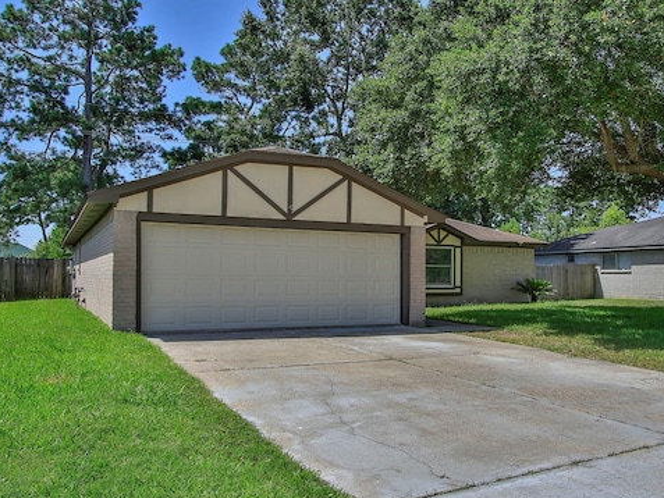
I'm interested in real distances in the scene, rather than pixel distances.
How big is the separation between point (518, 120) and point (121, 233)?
7336 millimetres

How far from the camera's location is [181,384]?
250 inches

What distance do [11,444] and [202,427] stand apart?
4.23 feet

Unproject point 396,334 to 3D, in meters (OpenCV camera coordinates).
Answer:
(1.28, 1.70, 11.76)

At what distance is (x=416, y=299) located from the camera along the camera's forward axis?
13523 millimetres

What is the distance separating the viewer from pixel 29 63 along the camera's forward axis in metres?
29.6

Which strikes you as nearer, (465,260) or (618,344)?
(618,344)

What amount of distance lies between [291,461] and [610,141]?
10090 mm

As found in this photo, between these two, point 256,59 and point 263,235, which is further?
point 256,59

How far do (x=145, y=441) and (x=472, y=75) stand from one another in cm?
874

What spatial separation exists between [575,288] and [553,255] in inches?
188

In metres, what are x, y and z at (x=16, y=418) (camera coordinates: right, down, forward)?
(-2.49, 1.34, 4.89)

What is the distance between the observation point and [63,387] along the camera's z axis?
6008mm

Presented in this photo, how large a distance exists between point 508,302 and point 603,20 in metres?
13.8

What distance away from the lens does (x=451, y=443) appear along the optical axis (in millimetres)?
4526

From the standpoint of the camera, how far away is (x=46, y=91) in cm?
2982

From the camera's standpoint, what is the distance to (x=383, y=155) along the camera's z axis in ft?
53.1

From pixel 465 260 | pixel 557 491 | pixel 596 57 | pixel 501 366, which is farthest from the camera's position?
pixel 465 260

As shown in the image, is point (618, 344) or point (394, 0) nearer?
point (618, 344)

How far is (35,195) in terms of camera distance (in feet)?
95.3

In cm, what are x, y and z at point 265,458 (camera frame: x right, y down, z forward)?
(-45, 143, 410)

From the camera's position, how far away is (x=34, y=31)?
29.7m

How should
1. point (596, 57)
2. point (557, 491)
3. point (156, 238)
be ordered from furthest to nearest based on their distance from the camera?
point (156, 238) > point (596, 57) > point (557, 491)
